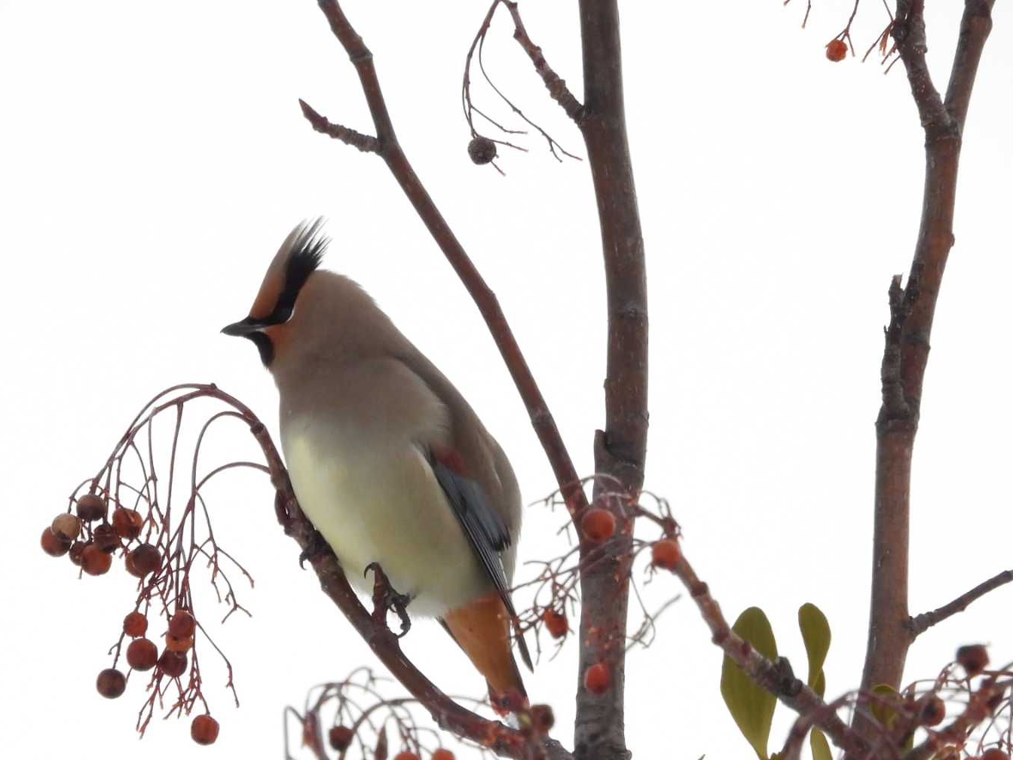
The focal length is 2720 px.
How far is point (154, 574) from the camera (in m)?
0.653
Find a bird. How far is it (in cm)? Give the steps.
Position in the image: (392, 456)
Opposite edges: (276, 256), (521, 701)
Apparent size = √((521 − 276)² + (701 − 256)²) = 508 px
True size ≈ 16.0 cm
Distance from the camera = focal length × true size ÷ apparent size = 2720 × 16.0 ÷ 508 = 85.7 cm
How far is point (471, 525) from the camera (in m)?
0.853
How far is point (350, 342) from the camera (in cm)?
87.3
